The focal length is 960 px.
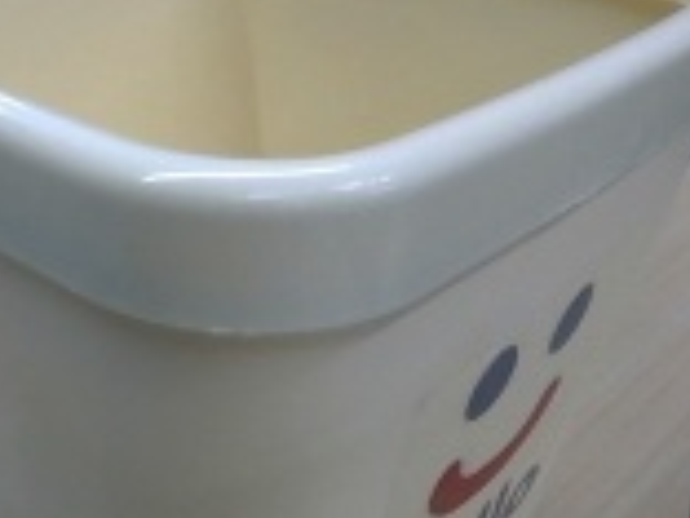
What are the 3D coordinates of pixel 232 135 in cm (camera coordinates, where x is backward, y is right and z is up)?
(-29.1, -3.4, 3.7)

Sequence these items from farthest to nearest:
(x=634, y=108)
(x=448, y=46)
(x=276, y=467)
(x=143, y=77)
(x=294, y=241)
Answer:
(x=143, y=77) > (x=448, y=46) > (x=634, y=108) > (x=276, y=467) > (x=294, y=241)

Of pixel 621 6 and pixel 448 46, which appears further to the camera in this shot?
pixel 448 46

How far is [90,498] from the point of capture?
5.31 inches

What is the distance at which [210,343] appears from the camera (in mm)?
106

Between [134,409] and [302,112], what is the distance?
17.2cm

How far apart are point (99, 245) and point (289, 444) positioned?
0.04 metres

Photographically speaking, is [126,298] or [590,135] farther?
[590,135]

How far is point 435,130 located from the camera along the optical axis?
11.3cm

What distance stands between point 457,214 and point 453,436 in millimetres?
53

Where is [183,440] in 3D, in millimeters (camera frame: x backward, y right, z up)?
(-119, -20, -23)

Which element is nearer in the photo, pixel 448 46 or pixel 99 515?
pixel 99 515

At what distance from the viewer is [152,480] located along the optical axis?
126mm

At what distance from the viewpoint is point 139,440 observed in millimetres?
122

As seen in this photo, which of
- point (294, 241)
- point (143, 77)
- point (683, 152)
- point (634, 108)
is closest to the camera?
point (294, 241)

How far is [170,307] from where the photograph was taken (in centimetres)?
10.1

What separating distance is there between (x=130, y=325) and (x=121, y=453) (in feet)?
0.08

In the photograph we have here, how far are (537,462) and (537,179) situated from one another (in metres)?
0.11

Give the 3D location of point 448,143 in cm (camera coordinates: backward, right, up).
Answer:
(-11.2, 1.2, 1.3)

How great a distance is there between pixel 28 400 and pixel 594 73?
9.2 centimetres

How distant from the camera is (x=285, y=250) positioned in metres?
0.10

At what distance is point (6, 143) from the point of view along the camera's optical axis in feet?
0.35

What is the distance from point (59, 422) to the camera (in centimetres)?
13.0
